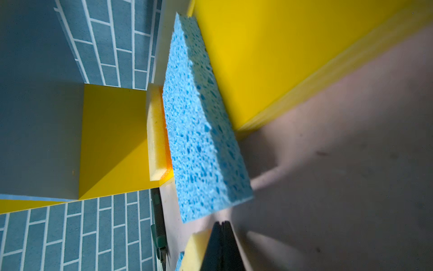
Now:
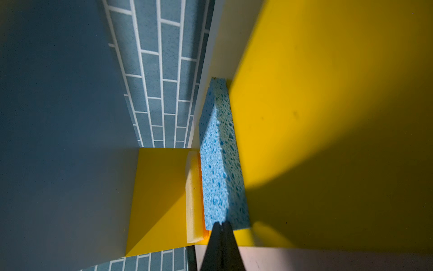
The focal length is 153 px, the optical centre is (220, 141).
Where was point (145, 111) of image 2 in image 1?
[89, 41]
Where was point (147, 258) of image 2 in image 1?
[109, 210]
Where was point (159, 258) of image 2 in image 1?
[123, 210]
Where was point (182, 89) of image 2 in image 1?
[138, 15]
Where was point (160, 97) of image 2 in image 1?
[109, 23]
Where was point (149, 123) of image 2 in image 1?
[97, 59]
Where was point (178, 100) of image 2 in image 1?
[135, 31]
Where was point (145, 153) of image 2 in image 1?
[93, 92]
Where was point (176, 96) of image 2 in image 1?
[131, 24]
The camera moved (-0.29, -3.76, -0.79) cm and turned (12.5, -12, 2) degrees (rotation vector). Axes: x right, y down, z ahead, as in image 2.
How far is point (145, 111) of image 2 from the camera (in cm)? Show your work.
Same point in image 1: (89, 41)
Lens distortion: small, but non-square pixels can throw off triangulation
Depth by eye ≈ 46.2 cm
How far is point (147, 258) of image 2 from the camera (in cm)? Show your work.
Same point in image 1: (109, 210)
Lens distortion: small, but non-square pixels can throw off triangulation
Depth by eye ≈ 55.8 cm
